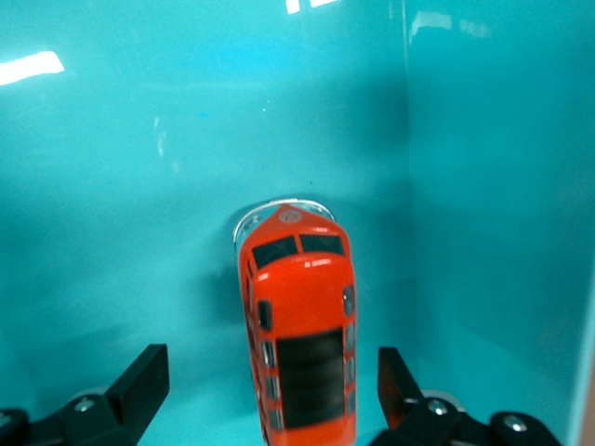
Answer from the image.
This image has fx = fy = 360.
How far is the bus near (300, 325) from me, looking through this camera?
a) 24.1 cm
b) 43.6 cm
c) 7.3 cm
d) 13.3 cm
d
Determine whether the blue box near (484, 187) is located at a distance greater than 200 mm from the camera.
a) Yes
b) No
b
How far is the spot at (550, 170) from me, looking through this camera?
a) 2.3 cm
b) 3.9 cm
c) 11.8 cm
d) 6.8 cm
c
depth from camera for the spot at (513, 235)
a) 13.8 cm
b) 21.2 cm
a
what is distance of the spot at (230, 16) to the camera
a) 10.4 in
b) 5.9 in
b
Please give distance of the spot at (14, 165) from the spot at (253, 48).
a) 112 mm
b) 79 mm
a
